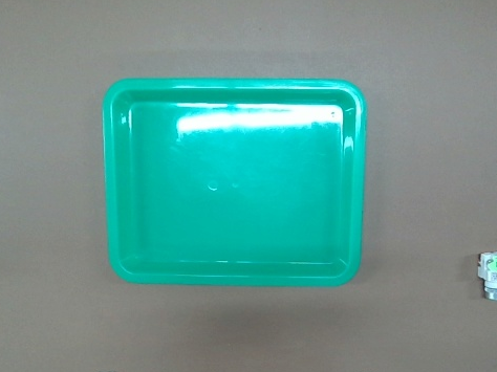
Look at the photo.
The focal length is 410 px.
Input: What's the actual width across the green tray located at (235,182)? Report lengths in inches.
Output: approximately 12.9 in
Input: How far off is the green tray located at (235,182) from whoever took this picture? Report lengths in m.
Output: approximately 0.545 m
